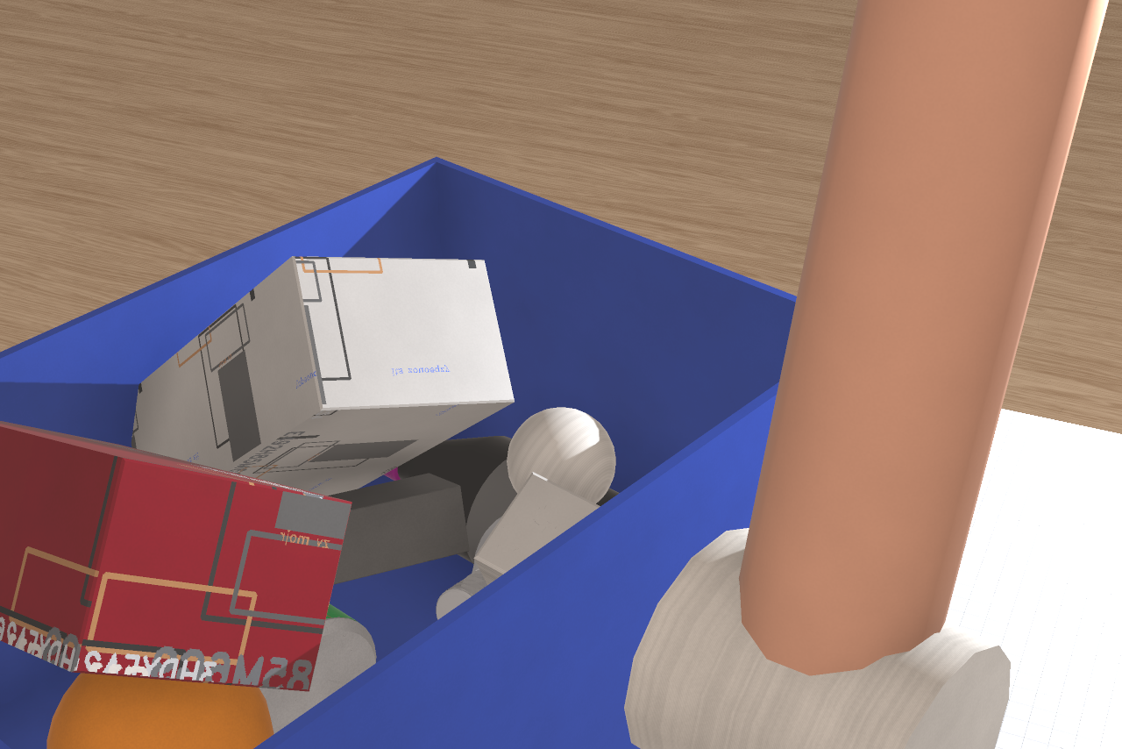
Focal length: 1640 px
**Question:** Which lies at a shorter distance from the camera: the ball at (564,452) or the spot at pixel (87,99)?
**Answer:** The ball at (564,452).

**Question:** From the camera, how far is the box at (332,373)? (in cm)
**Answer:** 60.9 centimeters.

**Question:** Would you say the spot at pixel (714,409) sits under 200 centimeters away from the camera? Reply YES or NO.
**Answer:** YES.

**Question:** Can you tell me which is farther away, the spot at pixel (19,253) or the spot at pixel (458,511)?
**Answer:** The spot at pixel (19,253).

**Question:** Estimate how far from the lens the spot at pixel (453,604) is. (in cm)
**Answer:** 67.7 centimeters.

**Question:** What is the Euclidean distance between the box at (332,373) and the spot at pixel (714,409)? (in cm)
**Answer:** 22.3 centimeters.

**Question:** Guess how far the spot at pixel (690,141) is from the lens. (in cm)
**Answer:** 278.8 centimeters.

